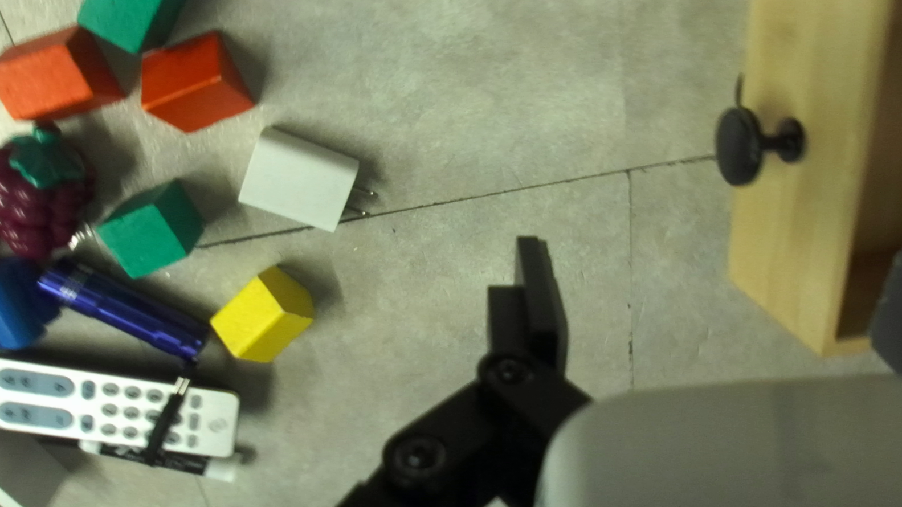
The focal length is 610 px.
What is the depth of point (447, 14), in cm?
31.7
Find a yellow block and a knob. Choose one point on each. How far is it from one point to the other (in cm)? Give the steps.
Yellow block: pixel (262, 319), depth ≈ 32.9 cm
Knob: pixel (745, 142), depth ≈ 22.3 cm
Gap across the image ≈ 22.6 cm
Depth gap = 32.9 - 22.3 = 10.6 cm
Straight-line distance = √(gap across the image² + depth gap²) = √(22.6² + 10.6²) = 25.0 cm
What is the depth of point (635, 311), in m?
0.405
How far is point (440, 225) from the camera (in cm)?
36.2
